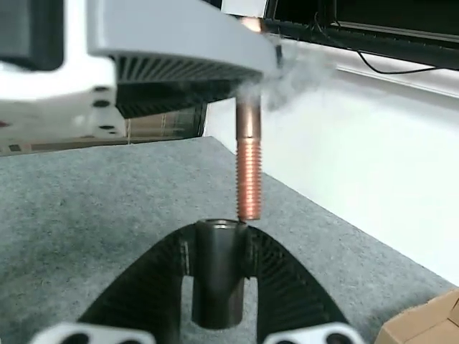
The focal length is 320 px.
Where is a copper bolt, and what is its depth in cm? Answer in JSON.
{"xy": [249, 172], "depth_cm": 12.7}
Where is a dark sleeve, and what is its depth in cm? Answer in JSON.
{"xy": [219, 275], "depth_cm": 11.3}
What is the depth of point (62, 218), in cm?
42.3
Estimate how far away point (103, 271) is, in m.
0.353
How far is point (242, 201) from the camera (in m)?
0.128
